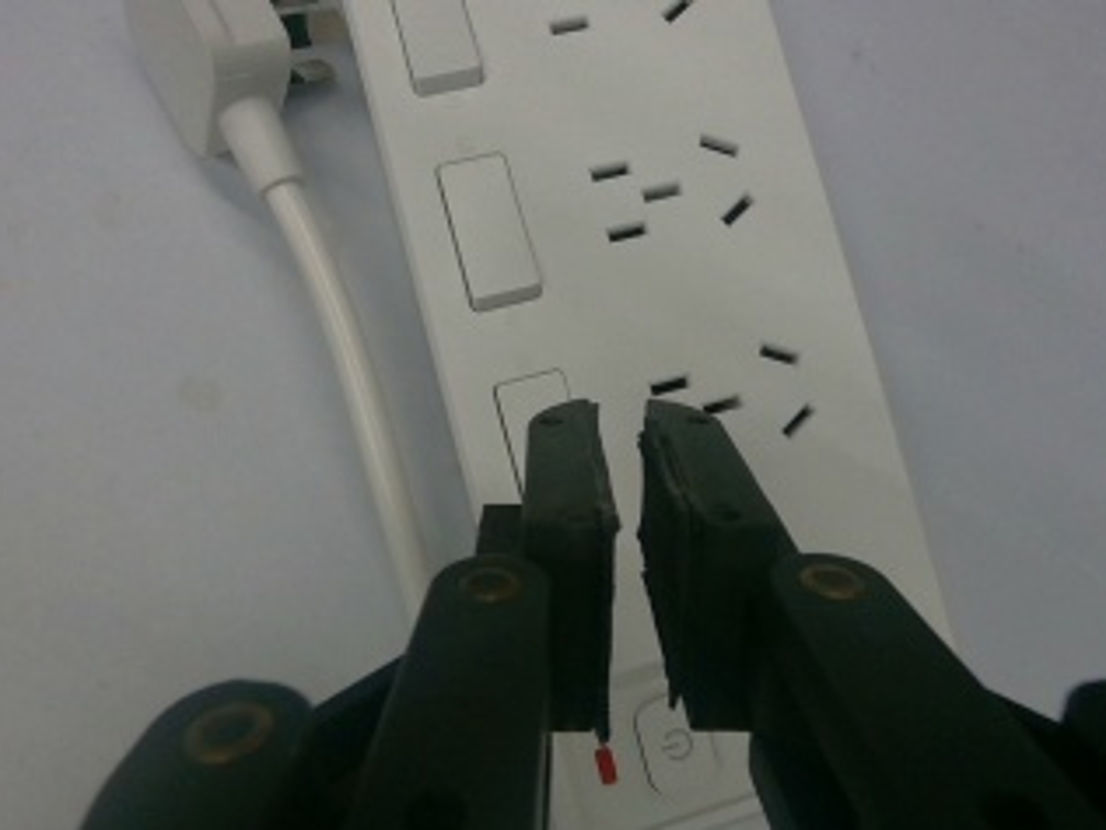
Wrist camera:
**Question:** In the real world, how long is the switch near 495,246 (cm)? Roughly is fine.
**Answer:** 3 centimetres

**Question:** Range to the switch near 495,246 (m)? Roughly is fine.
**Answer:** 0.15 metres

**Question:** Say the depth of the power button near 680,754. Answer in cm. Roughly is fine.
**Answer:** 14 centimetres

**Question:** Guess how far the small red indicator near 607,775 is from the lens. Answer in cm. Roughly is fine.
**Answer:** 14 centimetres

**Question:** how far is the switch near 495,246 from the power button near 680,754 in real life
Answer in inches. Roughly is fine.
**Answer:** 4 inches

